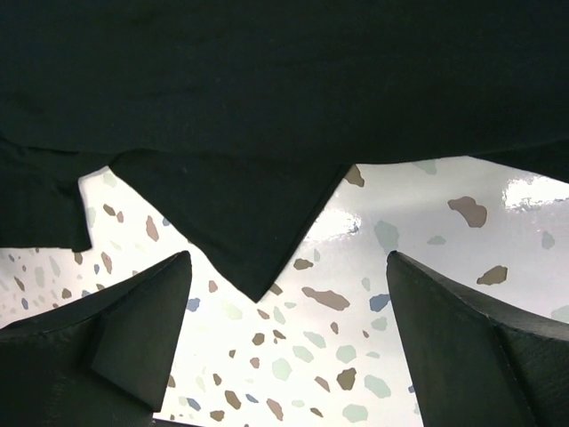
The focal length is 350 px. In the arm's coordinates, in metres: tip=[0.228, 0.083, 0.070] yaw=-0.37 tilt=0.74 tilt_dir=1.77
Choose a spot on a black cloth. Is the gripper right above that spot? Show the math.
Black cloth: pixel (263, 97)
Where the gripper would land: (336, 224)
Offset right in the image ≈ -0.042 m
Offset up in the image ≈ 0.070 m
Image right, in the arm's axes = (cos(yaw), sin(yaw)) = (cos(-0.37), sin(-0.37)) = (0.932, -0.362)
Image up, in the arm's axes = (-sin(yaw), cos(yaw)) = (0.362, 0.932)
Move = offset right × image right + offset up × image up = -0.042 × (0.932, -0.362) + 0.070 × (0.362, 0.932) = (-0.014, 0.080) m
New position = tip + move = (0.228, 0.083) + (-0.014, 0.080) = (0.214, 0.163) m
Length of the move = √((-0.014)² + 0.080²) = 0.081 m
Lined up (within 0.02 m)? 0.081 ≥ 0.02, so no
